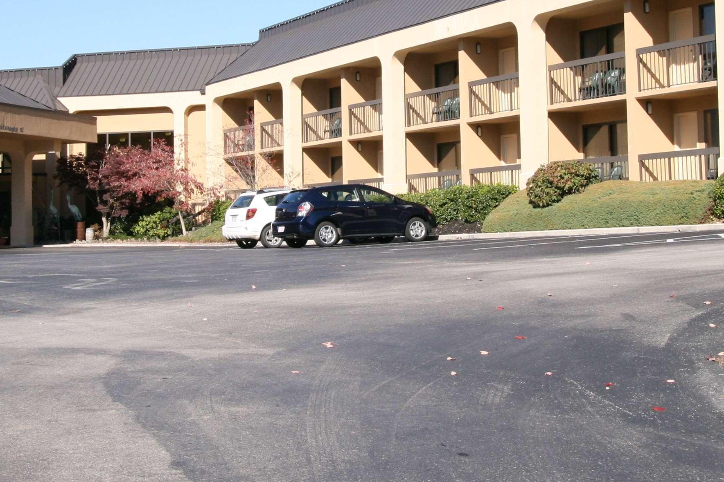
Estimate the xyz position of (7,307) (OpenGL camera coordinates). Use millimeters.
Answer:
(-4654, -863, -15096)

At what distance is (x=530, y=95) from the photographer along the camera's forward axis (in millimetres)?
36014

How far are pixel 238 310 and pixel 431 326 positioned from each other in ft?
9.55

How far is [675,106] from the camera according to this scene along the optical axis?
33.2m

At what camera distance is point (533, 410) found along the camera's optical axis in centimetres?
839

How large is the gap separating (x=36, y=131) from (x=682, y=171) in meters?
24.3

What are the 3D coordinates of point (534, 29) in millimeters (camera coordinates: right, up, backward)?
(5468, 6712, -35657)

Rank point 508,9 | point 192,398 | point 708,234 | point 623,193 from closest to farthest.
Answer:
point 192,398 < point 708,234 < point 623,193 < point 508,9

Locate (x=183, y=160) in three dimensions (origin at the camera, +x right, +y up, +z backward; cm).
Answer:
(-820, 374, -5214)

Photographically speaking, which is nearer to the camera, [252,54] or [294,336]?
[294,336]

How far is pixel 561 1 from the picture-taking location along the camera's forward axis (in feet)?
112

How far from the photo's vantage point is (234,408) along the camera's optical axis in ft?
27.8

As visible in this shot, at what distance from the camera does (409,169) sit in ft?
141

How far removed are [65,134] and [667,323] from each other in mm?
36904

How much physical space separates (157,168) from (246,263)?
91.5ft

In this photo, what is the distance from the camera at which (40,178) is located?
55.5m

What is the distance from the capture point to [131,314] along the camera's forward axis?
558 inches

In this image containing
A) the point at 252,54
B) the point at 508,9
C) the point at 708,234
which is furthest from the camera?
the point at 252,54

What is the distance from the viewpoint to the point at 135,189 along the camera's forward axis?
49.1m

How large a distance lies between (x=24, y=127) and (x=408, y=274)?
2804 cm

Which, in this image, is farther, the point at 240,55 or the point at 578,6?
the point at 240,55

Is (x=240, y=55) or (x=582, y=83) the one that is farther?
(x=240, y=55)

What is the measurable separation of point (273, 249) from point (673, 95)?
12131 mm
